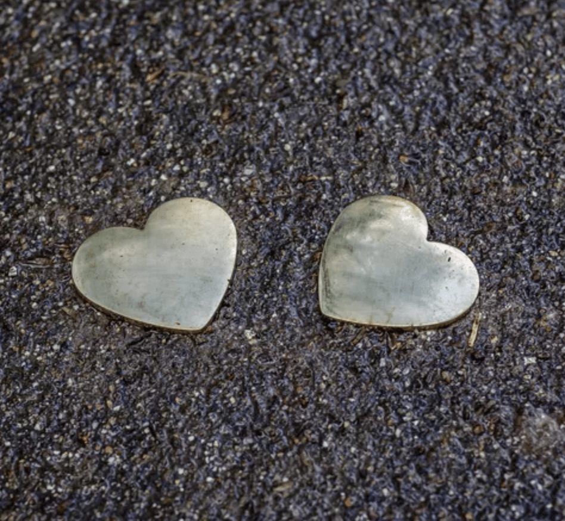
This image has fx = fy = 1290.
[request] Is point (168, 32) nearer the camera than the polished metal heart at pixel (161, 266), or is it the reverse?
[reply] That's the polished metal heart at pixel (161, 266).
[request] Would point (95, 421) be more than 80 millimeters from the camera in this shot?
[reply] Yes
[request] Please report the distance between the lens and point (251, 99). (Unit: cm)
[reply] Somewhere near 22.0 centimeters.
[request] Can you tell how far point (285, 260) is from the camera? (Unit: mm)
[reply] I'd say 204 millimeters.
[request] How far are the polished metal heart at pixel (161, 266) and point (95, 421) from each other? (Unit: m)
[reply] Around 0.025 meters, point to point.
